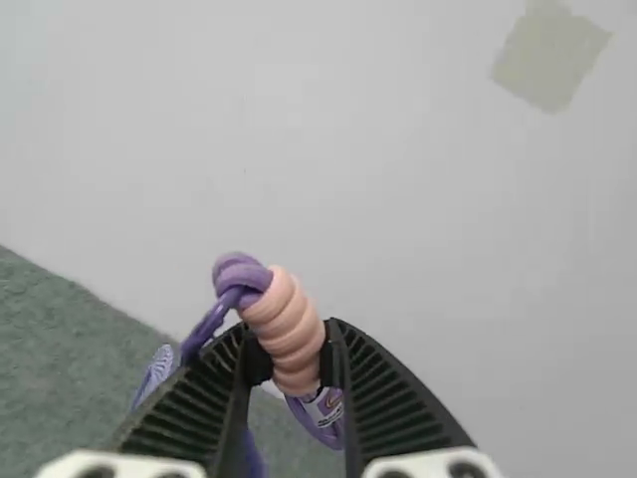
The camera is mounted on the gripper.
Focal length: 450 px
* **point x=194, y=383 z-depth:** 9 cm
* **camera depth of point x=599, y=148:** 32 cm
* **depth to point x=37, y=111:** 42 cm
* **range to point x=185, y=319:** 45 cm
* **point x=33, y=245 camera range:** 47 cm
* **point x=478, y=192 observed depth:** 35 cm
* **point x=154, y=71 distance to camera:** 38 cm
